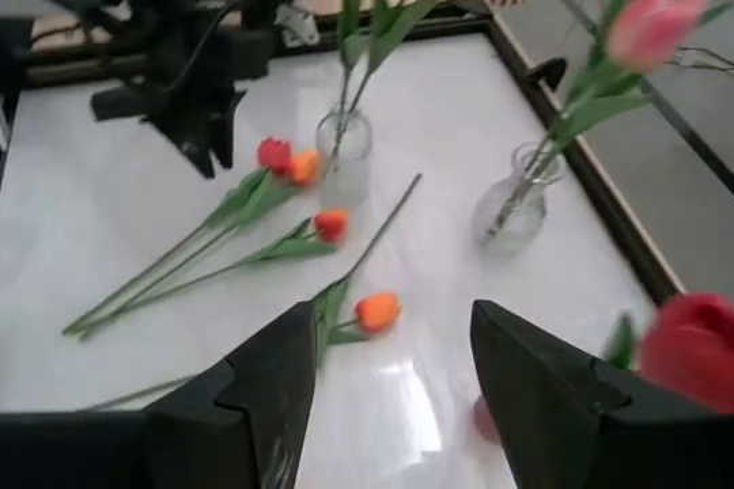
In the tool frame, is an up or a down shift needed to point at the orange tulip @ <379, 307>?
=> down
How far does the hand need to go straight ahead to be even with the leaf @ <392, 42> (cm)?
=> 29.4 centimetres
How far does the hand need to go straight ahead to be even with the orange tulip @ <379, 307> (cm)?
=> 29.8 centimetres
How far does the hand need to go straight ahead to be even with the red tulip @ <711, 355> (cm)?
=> 1.0 centimetres
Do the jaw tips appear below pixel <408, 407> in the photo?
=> no
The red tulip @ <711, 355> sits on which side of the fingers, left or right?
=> right
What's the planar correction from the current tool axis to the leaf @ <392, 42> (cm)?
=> right 2.0 centimetres, up 8.6 centimetres
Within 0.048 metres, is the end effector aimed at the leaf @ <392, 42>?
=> no
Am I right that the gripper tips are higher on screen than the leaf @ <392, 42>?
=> no
